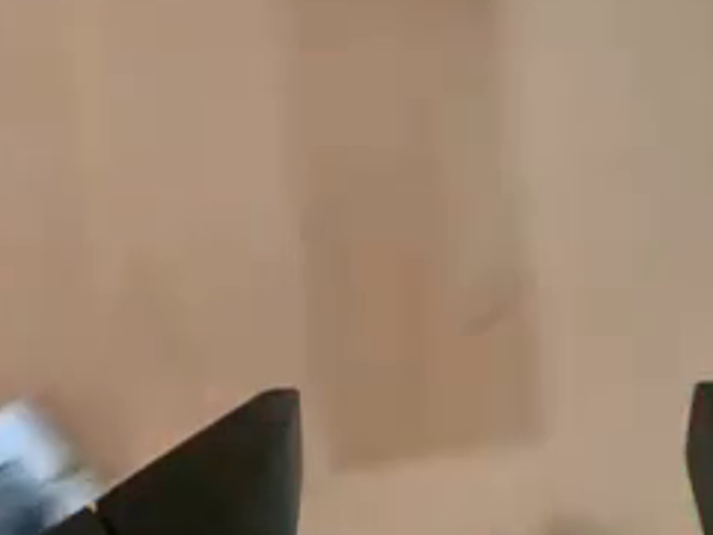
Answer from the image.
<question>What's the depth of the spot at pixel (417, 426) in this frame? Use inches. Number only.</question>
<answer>8.1</answer>
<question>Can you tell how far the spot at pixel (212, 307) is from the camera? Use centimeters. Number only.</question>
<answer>20.5</answer>
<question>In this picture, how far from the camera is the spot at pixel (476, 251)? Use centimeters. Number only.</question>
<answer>20.5</answer>
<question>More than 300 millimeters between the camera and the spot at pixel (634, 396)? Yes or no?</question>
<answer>No.</answer>
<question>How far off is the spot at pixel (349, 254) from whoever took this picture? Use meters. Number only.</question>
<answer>0.205</answer>
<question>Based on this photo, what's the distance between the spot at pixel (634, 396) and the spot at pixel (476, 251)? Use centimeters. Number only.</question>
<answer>4.6</answer>
